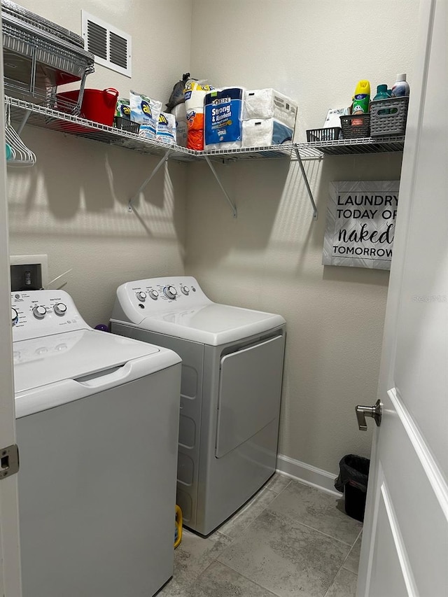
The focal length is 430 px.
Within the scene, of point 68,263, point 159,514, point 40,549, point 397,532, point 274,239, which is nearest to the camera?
point 397,532

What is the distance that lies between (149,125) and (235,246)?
806 mm

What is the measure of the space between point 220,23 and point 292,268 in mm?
1420

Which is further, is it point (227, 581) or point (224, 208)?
point (224, 208)

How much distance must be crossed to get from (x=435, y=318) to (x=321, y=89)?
5.84ft

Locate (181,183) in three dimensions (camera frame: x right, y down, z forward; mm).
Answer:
(-257, -697, 2586)

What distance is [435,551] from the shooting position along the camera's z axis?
0.60 m

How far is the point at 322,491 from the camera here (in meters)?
2.31

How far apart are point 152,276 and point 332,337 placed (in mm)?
1053

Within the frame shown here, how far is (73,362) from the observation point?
1363 millimetres

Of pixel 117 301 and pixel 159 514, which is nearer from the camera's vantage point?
pixel 159 514

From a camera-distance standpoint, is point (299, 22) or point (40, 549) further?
point (299, 22)

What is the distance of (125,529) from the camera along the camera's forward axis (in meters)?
1.42

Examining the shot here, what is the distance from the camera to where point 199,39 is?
2.46 metres

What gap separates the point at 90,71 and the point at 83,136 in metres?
0.38

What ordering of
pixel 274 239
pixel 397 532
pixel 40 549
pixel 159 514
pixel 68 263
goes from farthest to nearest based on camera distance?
pixel 274 239
pixel 68 263
pixel 159 514
pixel 40 549
pixel 397 532

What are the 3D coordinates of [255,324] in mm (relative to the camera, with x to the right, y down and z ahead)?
(152, 124, 2037)

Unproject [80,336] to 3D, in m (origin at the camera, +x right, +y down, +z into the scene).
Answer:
(-0.58, 0.15, 1.71)

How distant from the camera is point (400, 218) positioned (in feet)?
3.31

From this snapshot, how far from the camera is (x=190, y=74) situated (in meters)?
2.49

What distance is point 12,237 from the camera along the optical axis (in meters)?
1.74

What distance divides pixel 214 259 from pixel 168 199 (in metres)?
0.44

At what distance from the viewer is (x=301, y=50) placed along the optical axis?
7.02ft
